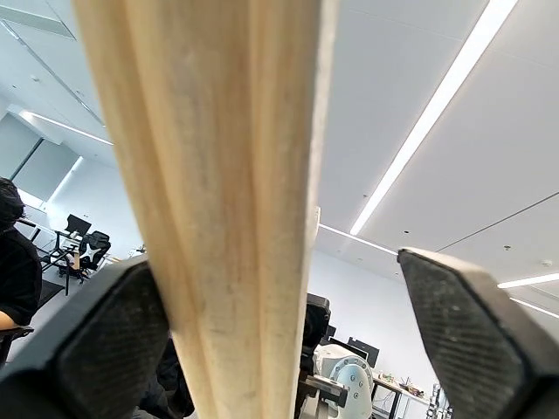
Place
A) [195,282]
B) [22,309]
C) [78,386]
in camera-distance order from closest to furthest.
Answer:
1. [78,386]
2. [195,282]
3. [22,309]

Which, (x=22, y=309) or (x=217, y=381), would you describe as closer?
(x=217, y=381)

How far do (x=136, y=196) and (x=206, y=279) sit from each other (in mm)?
25

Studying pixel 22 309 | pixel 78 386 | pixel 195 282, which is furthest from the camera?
pixel 22 309

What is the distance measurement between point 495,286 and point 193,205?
0.07 metres

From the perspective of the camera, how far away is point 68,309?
0.05 m

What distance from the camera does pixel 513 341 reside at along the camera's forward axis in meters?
0.05

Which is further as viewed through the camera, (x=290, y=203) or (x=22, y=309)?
(x=22, y=309)

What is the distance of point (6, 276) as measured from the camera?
3.121 ft

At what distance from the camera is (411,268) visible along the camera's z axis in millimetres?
84

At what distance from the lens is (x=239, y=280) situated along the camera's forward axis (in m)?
0.07

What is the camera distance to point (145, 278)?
0.07 metres

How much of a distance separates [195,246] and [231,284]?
0.044 feet

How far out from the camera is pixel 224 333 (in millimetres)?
76

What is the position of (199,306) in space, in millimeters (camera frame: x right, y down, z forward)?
(-24, 21, 71)

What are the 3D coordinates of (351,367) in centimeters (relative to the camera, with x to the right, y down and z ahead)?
(6.9, 15.2, 29.5)

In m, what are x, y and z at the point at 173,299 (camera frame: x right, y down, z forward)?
(-0.031, 0.019, 0.071)

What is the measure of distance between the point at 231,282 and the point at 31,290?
1365mm

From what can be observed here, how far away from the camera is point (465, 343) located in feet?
0.20

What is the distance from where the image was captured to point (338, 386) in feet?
0.64

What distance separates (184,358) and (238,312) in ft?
0.10
